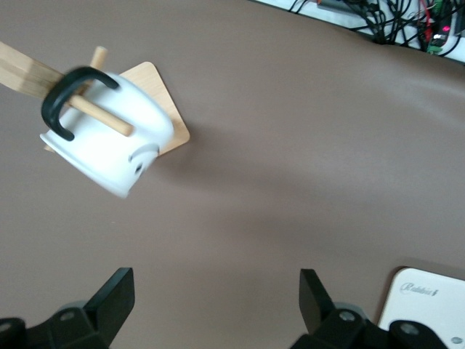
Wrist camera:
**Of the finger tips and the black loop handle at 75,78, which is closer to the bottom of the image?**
The finger tips.

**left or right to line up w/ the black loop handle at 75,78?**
Left.

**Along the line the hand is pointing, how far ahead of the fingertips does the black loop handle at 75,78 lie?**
6 centimeters.

